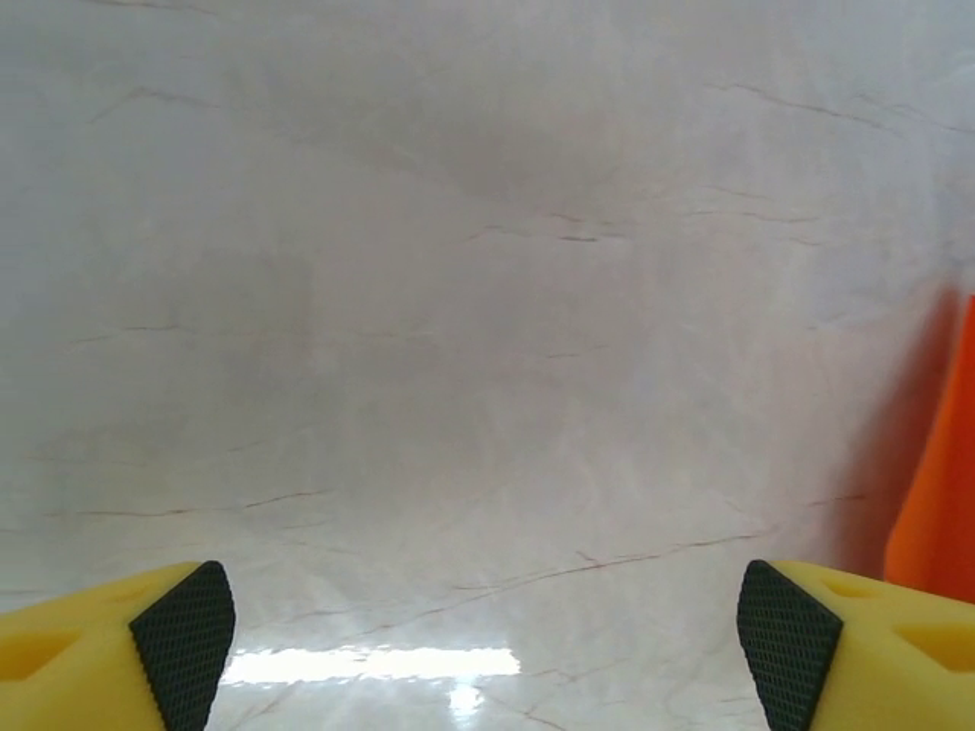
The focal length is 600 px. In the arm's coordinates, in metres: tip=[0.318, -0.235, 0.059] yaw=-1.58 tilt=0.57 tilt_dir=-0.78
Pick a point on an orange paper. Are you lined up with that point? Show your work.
Orange paper: pixel (945, 503)
Going straight down, the gripper lands at: (406, 521)
Gap right in the picture: about 0.168 m
Gap up in the picture: about -0.013 m, after correcting for the viewing angle (in raw pixels, the point is above the landing spot)
Picture right, in the arm's axes = (cos(yaw), sin(yaw)) = (cos(-1.58), sin(-1.58)) = (-0.009, -1.000)
Picture up, in the arm's axes = (-sin(yaw), cos(yaw)) = (1.000, -0.009)
Move = gap right * picture right + gap up * picture up = 0.168 * (-0.009, -1.000) + (-0.013) * (1.000, -0.009) = (-0.015, -0.168) m
New position = tip + move = (0.318, -0.235) + (-0.015, -0.168) = (0.303, -0.403) m
Length of the move = sqrt((-0.015)^2 + (-0.168)^2) = 0.169 m
Lined up (within 0.02 m)? 0.169 >= 0.02, so no
